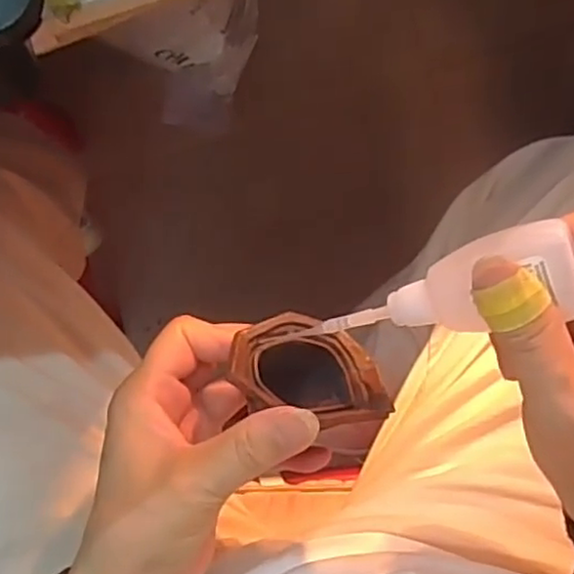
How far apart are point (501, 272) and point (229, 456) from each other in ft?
0.375

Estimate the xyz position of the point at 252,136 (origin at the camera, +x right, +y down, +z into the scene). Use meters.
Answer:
(-0.047, -0.203, 0.905)

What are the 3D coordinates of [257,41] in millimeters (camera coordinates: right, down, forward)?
(-40, -325, 890)

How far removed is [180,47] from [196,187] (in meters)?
0.180

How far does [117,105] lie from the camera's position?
912 millimetres

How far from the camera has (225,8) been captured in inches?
32.32

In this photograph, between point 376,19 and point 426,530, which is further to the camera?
point 376,19

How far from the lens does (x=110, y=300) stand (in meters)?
0.861

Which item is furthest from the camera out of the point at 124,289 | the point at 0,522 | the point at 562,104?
the point at 562,104

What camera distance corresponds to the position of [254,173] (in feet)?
2.976

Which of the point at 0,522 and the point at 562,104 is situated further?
the point at 562,104

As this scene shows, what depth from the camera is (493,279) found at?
0.215 meters

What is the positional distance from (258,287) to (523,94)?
46.3cm

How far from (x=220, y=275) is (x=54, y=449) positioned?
57.5cm

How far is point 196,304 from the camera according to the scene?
89.0 centimetres

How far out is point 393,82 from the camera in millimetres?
927

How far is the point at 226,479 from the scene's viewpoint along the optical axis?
245mm

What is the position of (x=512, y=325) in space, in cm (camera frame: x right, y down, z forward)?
(7.2, 1.2, 22.0)

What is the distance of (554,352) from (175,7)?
717 millimetres

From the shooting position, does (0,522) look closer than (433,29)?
Yes

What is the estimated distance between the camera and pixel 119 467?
26.4 centimetres

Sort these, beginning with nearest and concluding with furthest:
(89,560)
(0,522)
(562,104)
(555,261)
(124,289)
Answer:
(555,261) < (89,560) < (0,522) < (124,289) < (562,104)

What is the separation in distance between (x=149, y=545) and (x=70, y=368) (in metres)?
0.135
